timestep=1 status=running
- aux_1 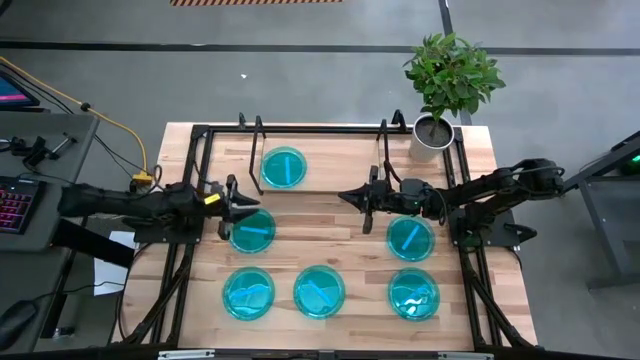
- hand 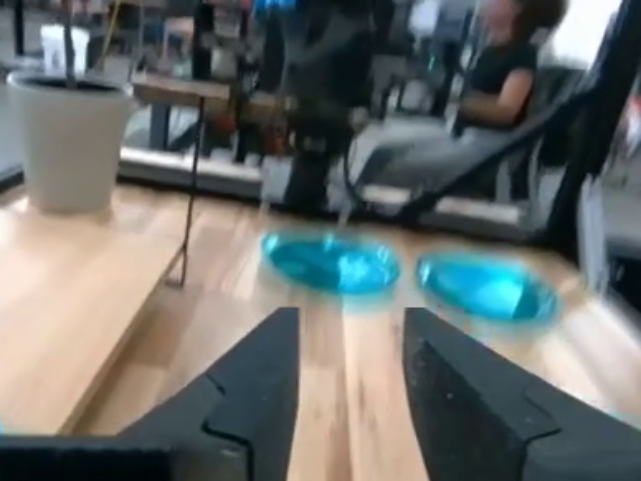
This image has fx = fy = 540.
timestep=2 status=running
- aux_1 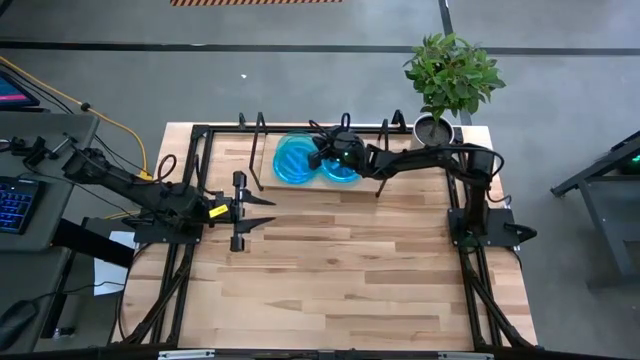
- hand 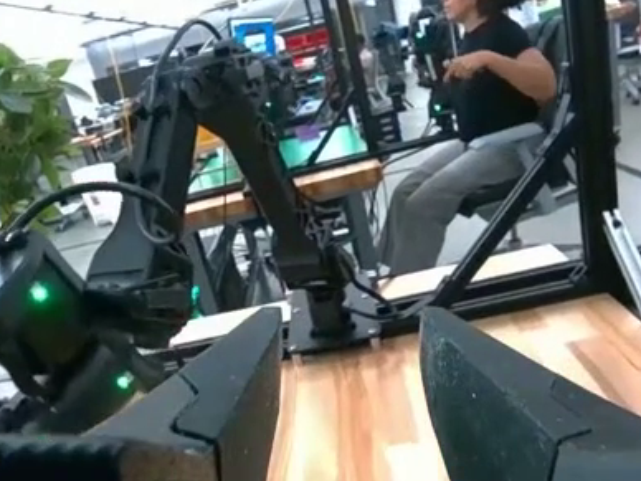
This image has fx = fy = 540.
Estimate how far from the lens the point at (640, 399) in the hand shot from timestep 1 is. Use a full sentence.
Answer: The point at (640, 399) in the hand shot from timestep 1 sits 45.1 cm from the camera.
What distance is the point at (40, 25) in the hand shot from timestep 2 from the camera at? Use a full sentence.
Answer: Relative to the camera, the point at (40, 25) in the hand shot from timestep 2 sits at a depth of 388.8 cm.
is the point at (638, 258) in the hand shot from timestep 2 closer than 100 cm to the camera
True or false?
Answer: true
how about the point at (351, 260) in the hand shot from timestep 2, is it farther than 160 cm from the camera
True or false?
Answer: false
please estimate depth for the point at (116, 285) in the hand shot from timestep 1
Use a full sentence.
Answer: Along the camera's viewing axis, the point at (116, 285) in the hand shot from timestep 1 is 40.2 cm out.
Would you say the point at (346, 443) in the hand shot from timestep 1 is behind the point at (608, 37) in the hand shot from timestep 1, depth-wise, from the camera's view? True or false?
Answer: false
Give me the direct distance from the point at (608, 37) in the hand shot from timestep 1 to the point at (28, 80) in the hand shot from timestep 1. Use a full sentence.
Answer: The point at (608, 37) in the hand shot from timestep 1 and the point at (28, 80) in the hand shot from timestep 1 sit about 69.0 cm from each other.
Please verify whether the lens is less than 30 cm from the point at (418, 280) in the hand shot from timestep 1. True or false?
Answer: false
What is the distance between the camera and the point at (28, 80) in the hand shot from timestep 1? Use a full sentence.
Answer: The point at (28, 80) in the hand shot from timestep 1 lies at roughly 59.3 cm from the camera.
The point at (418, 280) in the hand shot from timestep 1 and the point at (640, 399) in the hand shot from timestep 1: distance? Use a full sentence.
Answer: From the point at (418, 280) in the hand shot from timestep 1 to the point at (640, 399) in the hand shot from timestep 1 it is 23.6 cm.
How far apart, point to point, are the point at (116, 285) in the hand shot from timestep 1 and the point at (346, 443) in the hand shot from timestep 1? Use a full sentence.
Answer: The Euclidean distance from the point at (116, 285) in the hand shot from timestep 1 to the point at (346, 443) in the hand shot from timestep 1 measures 20.5 cm.
